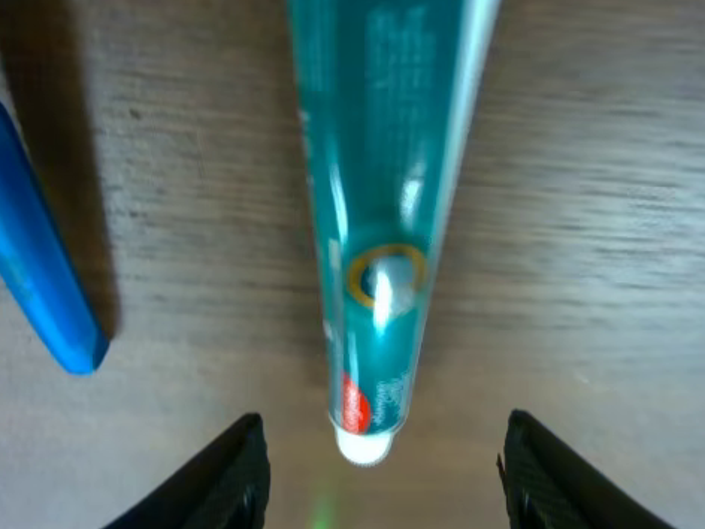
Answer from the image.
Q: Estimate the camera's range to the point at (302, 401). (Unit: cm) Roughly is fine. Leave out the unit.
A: 16
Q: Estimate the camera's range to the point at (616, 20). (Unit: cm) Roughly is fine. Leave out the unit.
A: 7
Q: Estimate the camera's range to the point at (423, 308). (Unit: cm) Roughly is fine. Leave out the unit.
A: 10
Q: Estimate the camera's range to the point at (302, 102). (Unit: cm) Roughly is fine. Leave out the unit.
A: 7
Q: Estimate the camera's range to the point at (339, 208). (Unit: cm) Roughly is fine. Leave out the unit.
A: 8
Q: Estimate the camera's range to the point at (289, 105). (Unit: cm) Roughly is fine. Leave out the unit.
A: 9
